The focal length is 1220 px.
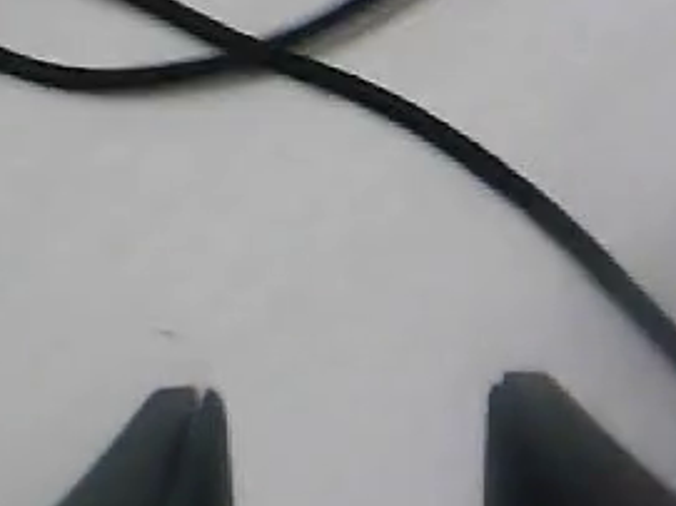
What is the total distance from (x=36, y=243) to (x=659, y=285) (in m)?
0.152

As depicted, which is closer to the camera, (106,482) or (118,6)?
(106,482)

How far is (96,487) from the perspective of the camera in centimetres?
9.5

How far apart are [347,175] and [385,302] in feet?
0.115

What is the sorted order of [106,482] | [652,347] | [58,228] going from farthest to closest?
[58,228] > [652,347] > [106,482]

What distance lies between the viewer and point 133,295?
299mm

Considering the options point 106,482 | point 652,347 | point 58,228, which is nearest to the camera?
point 106,482

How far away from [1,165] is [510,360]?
0.139 meters

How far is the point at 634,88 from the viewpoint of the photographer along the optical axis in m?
0.307

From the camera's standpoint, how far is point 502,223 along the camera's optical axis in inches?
11.69

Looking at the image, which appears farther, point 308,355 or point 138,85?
point 138,85

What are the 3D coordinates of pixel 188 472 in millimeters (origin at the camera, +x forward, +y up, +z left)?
(100, -18, 12)

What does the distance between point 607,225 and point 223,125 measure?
0.100 metres

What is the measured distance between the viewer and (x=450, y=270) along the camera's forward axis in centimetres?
29.3

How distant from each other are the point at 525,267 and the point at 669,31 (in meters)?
0.075

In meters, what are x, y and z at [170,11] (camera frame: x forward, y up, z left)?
(0.326, 0.065, 0.045)

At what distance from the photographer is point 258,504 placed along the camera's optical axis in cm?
27.6

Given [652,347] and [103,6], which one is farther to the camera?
[103,6]

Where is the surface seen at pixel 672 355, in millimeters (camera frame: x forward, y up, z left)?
(280, -23, -76)

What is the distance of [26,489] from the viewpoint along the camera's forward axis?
0.283 metres

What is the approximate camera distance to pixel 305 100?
314 millimetres

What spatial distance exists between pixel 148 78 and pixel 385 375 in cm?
10.1

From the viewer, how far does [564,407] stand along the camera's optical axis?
10.7 centimetres
